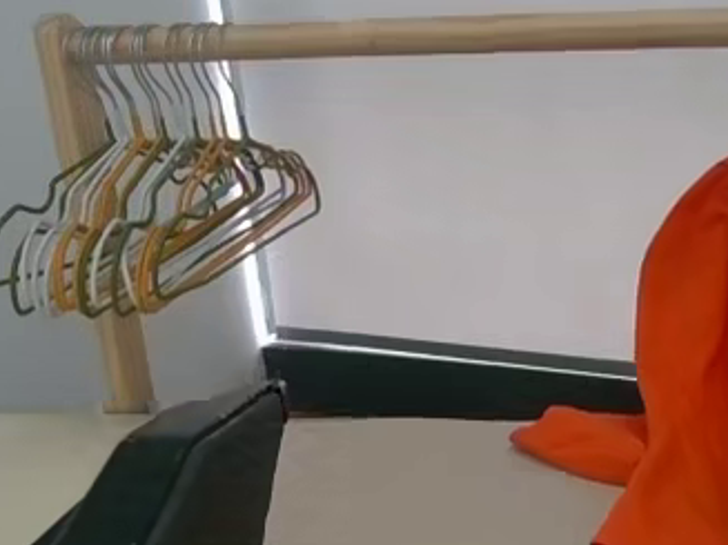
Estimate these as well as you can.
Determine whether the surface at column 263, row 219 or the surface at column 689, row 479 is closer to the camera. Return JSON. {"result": "surface at column 689, row 479"}
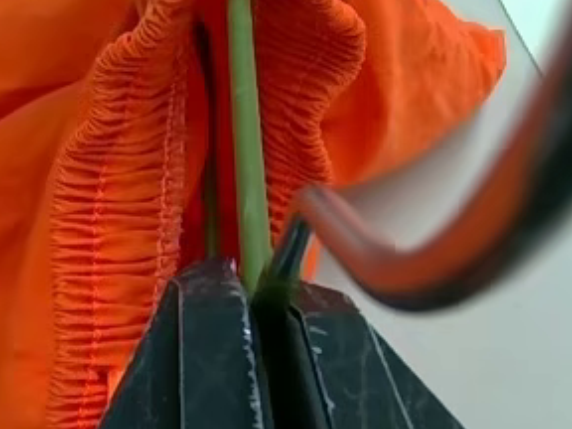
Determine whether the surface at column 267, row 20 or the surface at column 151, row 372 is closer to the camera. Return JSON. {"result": "surface at column 151, row 372"}
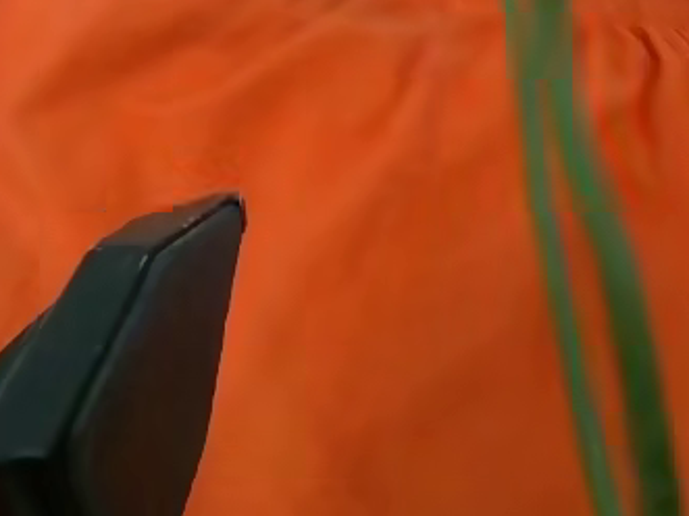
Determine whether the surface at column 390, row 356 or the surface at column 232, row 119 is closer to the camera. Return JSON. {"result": "surface at column 390, row 356"}
